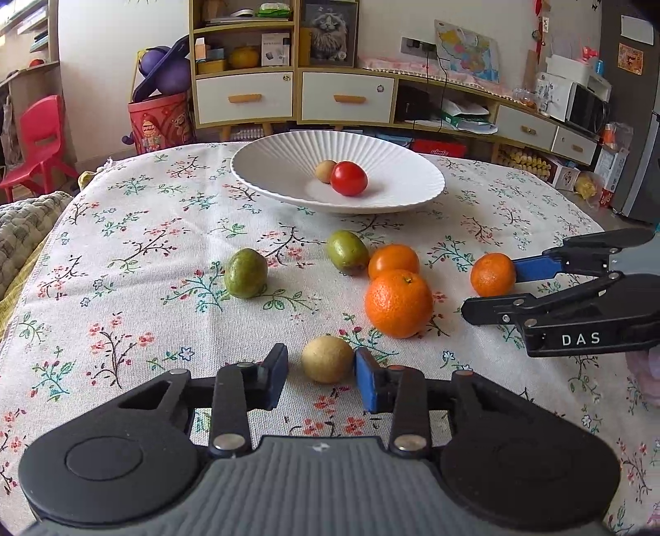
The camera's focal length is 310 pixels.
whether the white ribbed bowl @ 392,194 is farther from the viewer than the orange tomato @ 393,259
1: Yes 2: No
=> 1
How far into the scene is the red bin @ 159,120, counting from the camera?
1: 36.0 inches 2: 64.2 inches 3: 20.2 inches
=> 1
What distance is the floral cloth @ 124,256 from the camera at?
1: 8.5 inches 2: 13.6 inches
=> 1
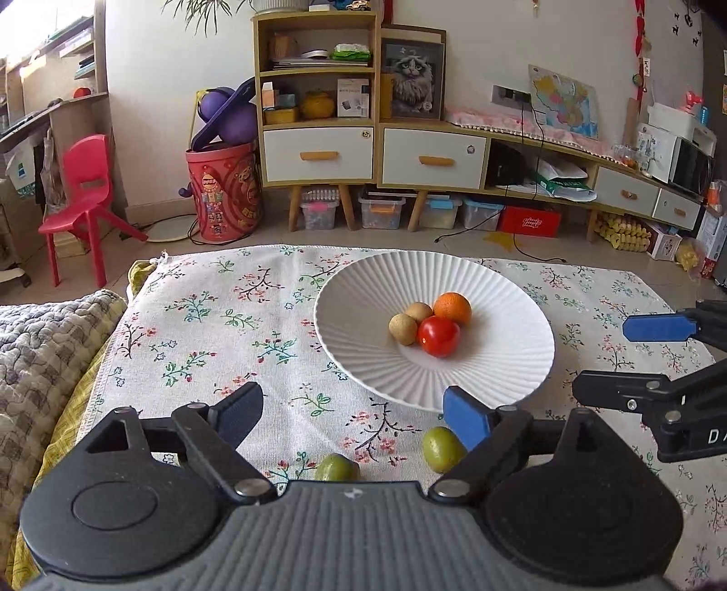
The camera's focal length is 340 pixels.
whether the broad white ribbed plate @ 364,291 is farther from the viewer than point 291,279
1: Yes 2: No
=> 2
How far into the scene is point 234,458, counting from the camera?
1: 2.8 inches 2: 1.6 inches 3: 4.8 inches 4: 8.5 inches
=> 1
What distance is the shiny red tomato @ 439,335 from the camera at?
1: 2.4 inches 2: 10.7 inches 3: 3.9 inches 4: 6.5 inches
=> 2
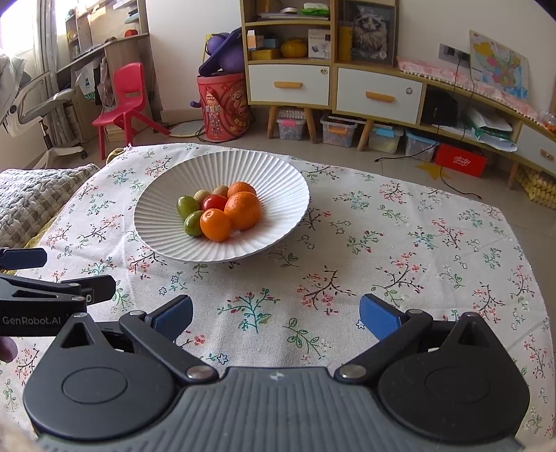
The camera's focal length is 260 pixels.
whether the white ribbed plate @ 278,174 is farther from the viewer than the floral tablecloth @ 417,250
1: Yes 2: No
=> 1
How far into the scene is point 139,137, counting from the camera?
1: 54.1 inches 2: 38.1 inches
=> 1
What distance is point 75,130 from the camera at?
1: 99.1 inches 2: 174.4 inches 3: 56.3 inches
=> 3
